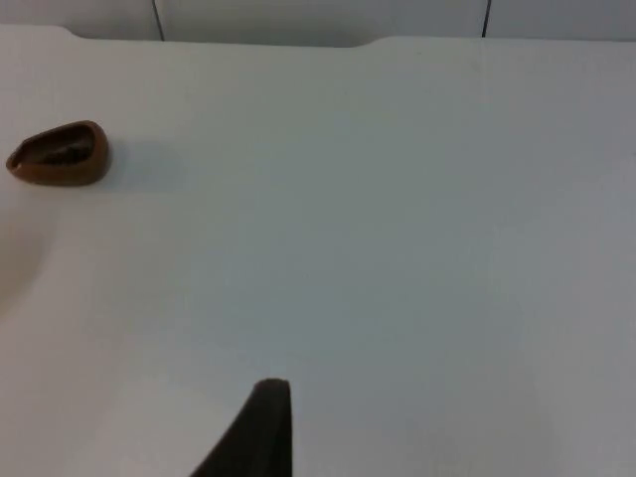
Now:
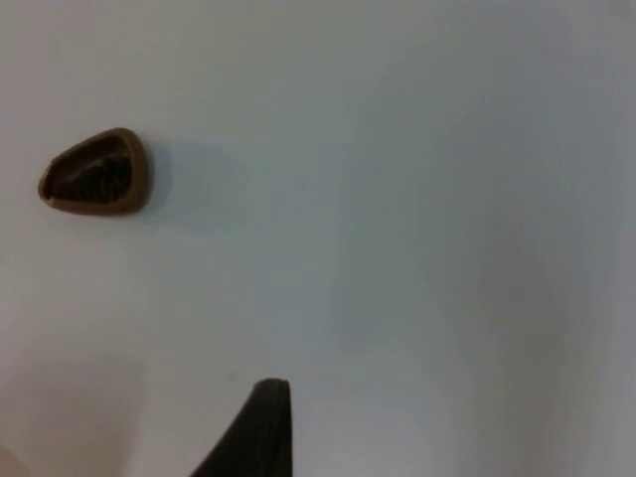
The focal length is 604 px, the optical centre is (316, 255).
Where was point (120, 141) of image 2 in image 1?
[88, 130]
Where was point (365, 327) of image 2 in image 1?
[293, 251]
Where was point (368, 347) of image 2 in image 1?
[295, 264]
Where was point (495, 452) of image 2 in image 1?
[407, 328]
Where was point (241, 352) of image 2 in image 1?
[181, 274]
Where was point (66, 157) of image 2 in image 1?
[37, 140]
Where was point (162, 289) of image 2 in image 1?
[110, 234]
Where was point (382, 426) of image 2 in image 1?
[308, 318]
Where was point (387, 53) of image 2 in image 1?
[308, 93]
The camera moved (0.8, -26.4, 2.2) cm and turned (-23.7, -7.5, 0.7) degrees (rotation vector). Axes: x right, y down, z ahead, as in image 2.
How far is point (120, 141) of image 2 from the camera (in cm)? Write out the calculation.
Same point in image 1: (88, 130)
Lens distortion: small
Corrected for the turn = (88, 130) rotated by (23.7, 7.5, -0.7) degrees = (138, -158)
Parallax in y = -158 - 141 = -299 px
Pixels from centre = -158 - 255 = -413 px
Depth = (focal length * move down - pixels from centre * move ahead) / parallax = (604 * (-26.4) - (-413) * 2.2) / (-299) = (-15945.6 - (-908.6)) / (-299) = -15037 / (-299) = 50.3 cm
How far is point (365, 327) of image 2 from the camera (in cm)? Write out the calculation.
Same point in image 1: (293, 251)
Lens distortion: small
Corrected for the turn = (293, 251) rotated by (23.7, 7.5, -0.7) degrees = (373, -16)
Parallax in y = -16 - 327 = -343 px
Pixels from centre = -16 - 255 = -271 px
Depth = (focal length * move down - pixels from centre * move ahead) / parallax = (604 * (-26.4) - (-271) * 2.2) / (-343) = (-15945.6 - (-596.2)) / (-343) = -15349.4 / (-343) = 44.8 cm
